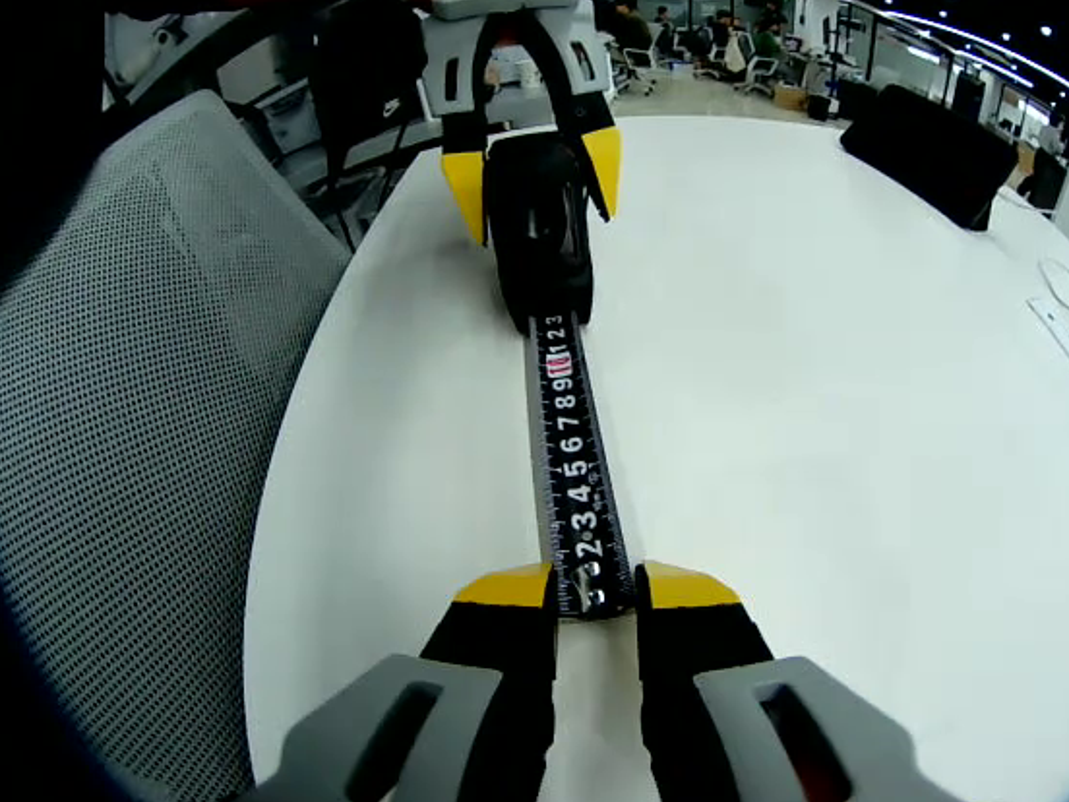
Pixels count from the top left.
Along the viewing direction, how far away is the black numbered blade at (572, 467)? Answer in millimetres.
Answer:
139
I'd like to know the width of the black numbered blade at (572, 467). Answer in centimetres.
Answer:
2.5
